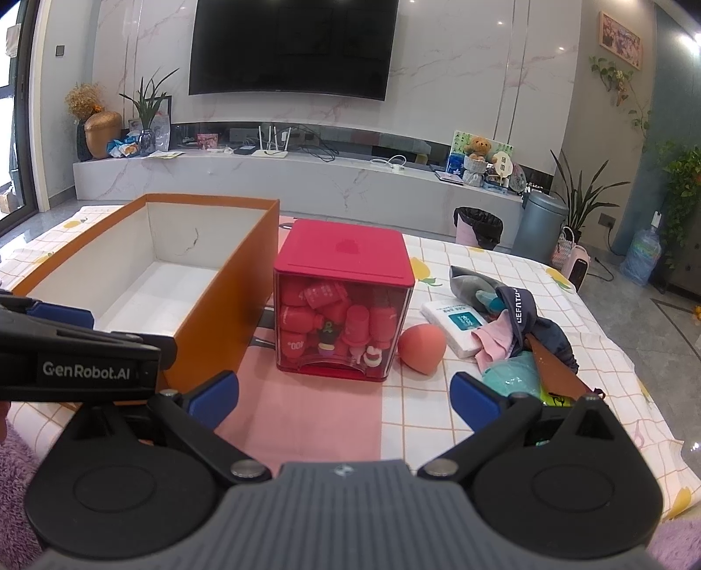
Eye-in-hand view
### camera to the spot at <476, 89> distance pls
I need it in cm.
150.1

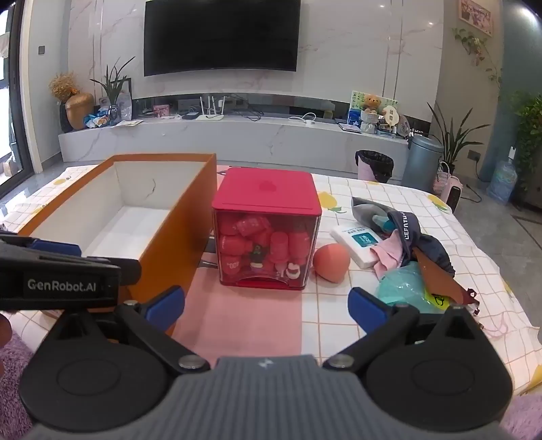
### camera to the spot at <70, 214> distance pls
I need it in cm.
29.9

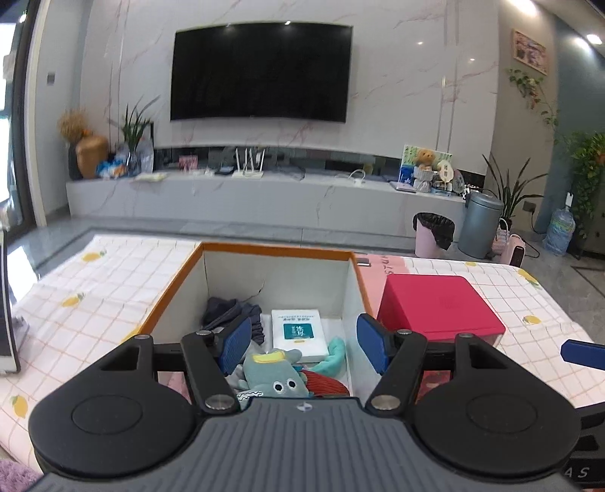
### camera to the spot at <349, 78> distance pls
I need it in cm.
148.9

